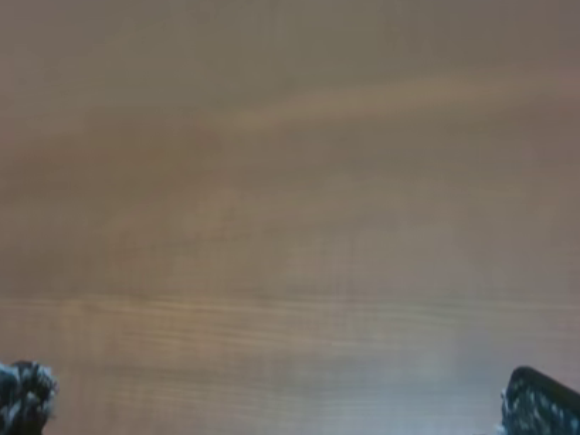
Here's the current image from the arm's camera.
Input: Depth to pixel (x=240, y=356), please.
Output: 41.9 centimeters
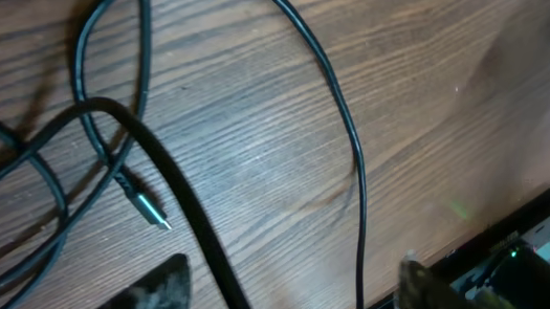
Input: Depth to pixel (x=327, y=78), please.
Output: 19.4 centimeters
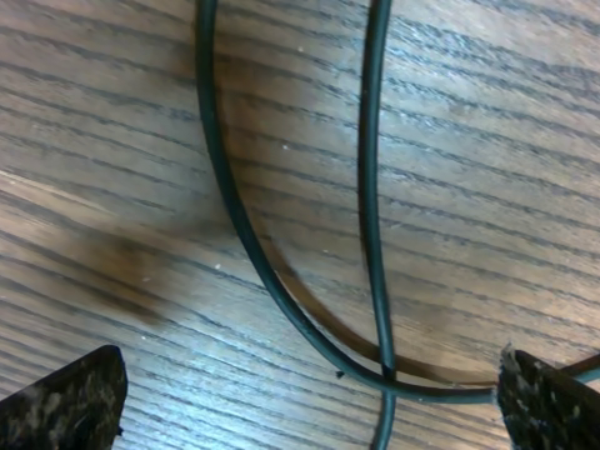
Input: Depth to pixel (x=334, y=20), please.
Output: 9.6 centimeters
